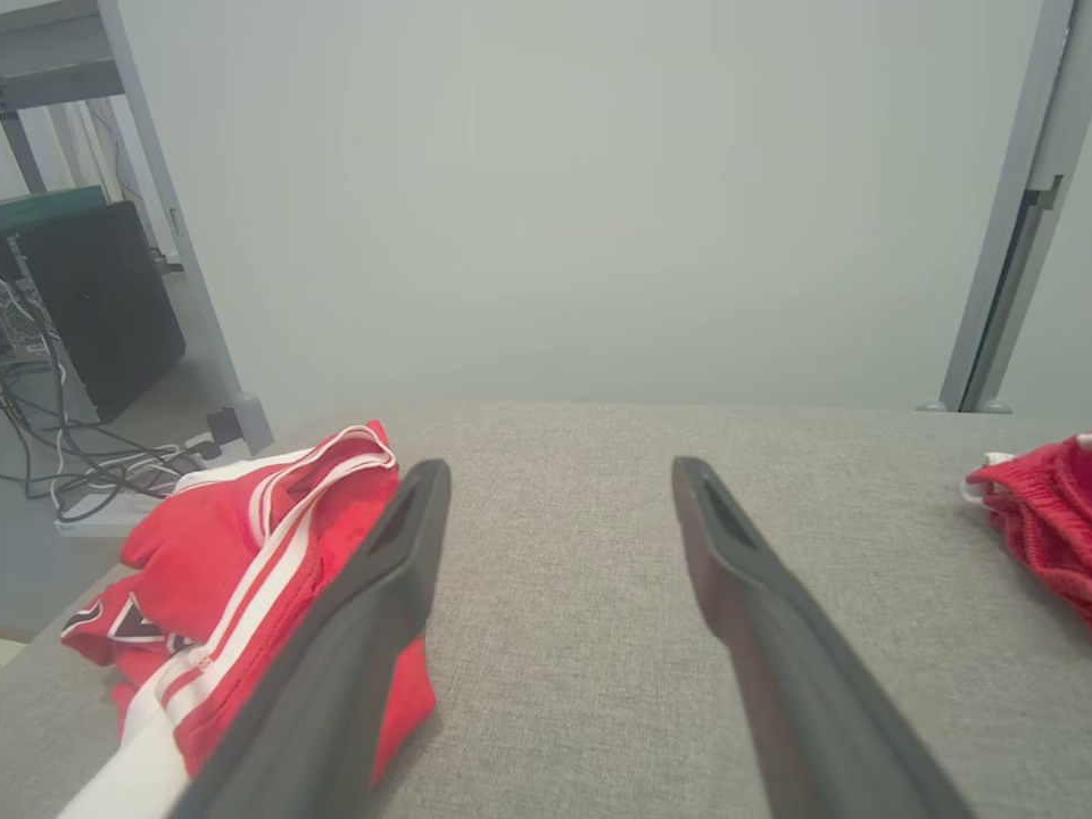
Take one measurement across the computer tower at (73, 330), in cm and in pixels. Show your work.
True span ≈ 43.8 cm
Opposite edges: (32, 223), (108, 421)
Span in pixels = √((108 − 32)² + (421 − 223)²) = 212 px
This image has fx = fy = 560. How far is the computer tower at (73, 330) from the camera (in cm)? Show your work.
Distance = focal length × true span / span in pixels = 560 × 43.8 / 212 = 115.7 cm
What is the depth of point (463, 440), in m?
0.398
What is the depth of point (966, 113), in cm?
53.1
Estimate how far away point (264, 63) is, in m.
0.586
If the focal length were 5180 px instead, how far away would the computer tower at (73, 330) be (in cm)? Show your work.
Distance = focal length × true span / span in pixels = 5180 × 43.8 / 212 = 1070.2 cm
